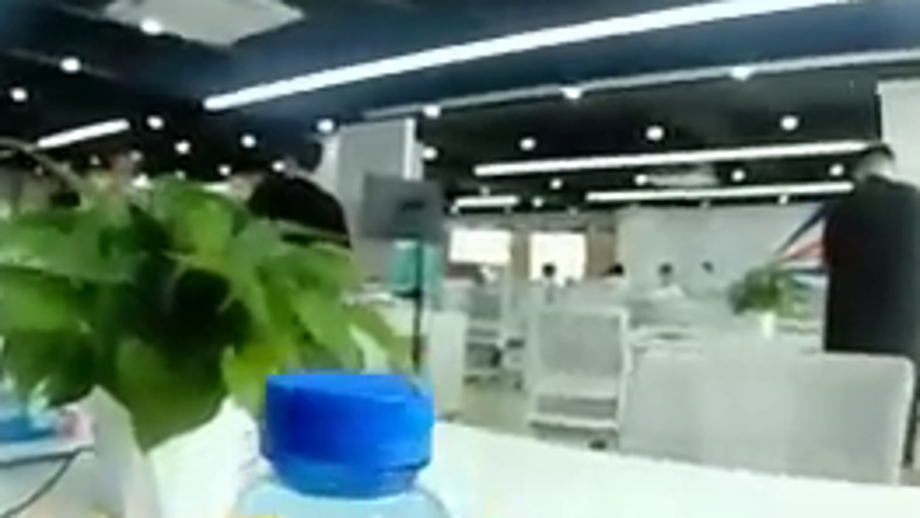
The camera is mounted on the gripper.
A card covers exactly one half of the image, right or left. Which half must it be if the potted plant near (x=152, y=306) is showing? Return JSON.

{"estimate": "right"}

If pixel size alone were used to judge real size, would that method overestimate or underestimate the blue cap near (x=344, y=428) relative to the potted plant? Return JSON.

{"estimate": "overestimate"}

Which way would a fan aimed from the blue cap near (x=344, y=428) at the potted plant push the air, left or right as seen by the camera? Return JSON.

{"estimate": "left"}

